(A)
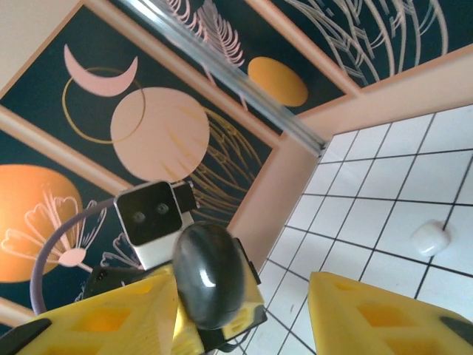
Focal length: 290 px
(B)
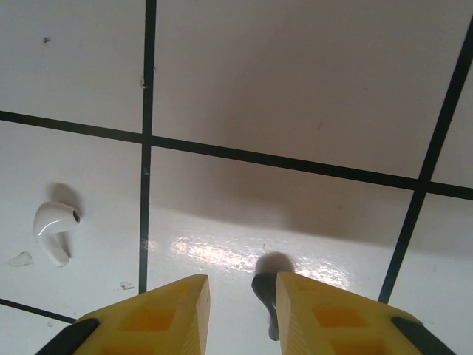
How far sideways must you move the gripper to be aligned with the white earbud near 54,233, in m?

0.081 metres to the left to line up with the white earbud near 54,233.

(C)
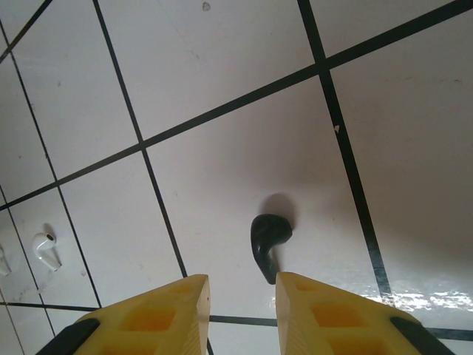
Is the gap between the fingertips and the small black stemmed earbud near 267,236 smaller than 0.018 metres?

Nope.

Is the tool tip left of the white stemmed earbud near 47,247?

Nope.

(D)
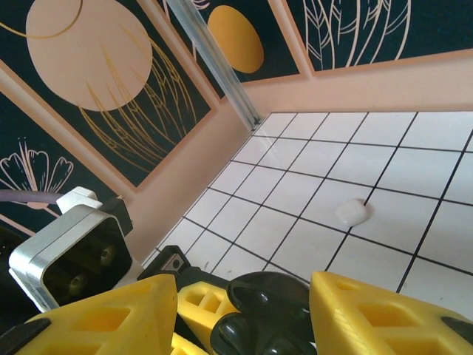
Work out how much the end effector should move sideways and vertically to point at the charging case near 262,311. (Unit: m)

Correction is 0.009 metres to the right and 0.032 metres down.

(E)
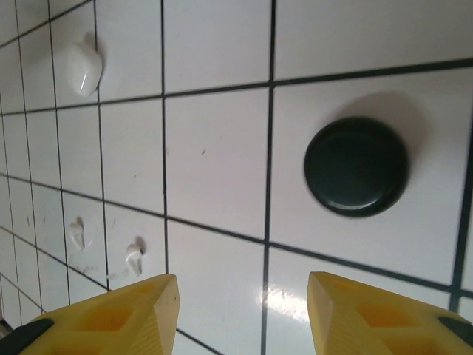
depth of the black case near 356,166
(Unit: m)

0.135 metres.

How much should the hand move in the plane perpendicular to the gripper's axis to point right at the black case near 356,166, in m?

Shift it 0.054 metres to the right and 0.018 metres up.

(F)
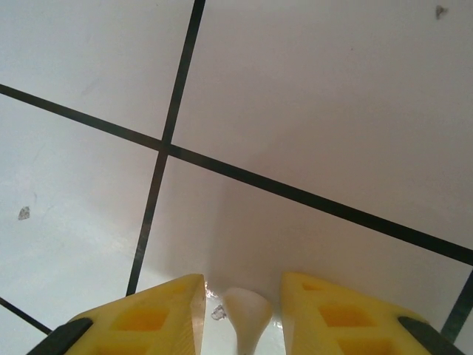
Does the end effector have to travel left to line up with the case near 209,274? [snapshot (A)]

Yep.

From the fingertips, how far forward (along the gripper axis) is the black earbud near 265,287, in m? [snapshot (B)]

The black earbud near 265,287: 0.017 metres.

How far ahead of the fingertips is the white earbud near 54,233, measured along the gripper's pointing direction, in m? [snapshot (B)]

Approx. 0.033 metres.

